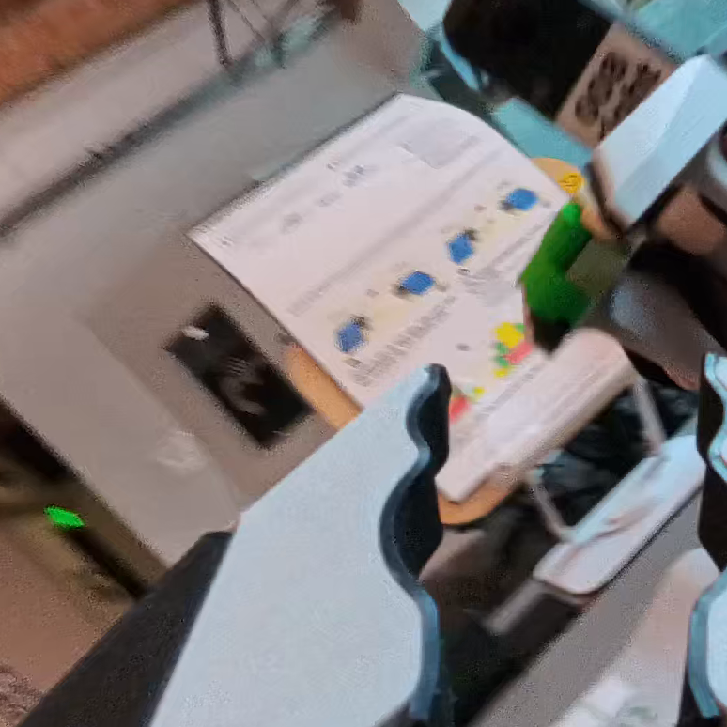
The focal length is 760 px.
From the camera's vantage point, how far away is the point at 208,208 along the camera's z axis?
4.949 m

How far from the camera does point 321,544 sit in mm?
94

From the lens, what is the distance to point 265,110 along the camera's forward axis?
5050 mm

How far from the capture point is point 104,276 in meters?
4.876

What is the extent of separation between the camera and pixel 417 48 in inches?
187.97

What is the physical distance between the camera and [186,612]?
0.288 ft

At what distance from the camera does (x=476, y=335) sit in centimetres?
68.7
